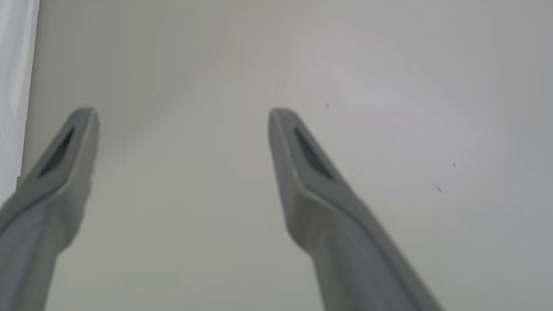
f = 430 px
depth to the point at column 295, row 51: 72.3 centimetres
the point at column 107, row 241 z-depth: 48.3 centimetres
direct distance the point at column 106, row 274–the point at column 295, row 51: 45.5 centimetres
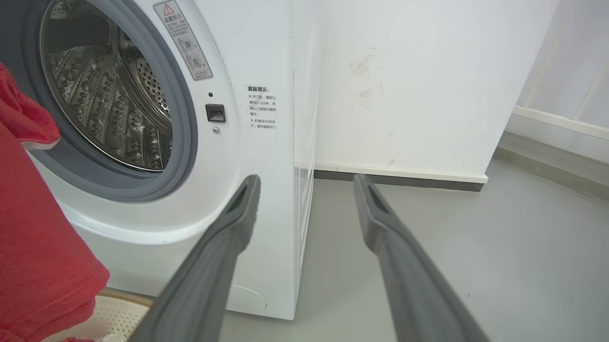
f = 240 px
depth to the point at column 521, row 166: 111.0 centimetres
the point at column 388, row 65 z-depth: 76.1 centimetres
direct distance the point at column 338, row 248–the point at column 505, row 133: 127.2 centimetres
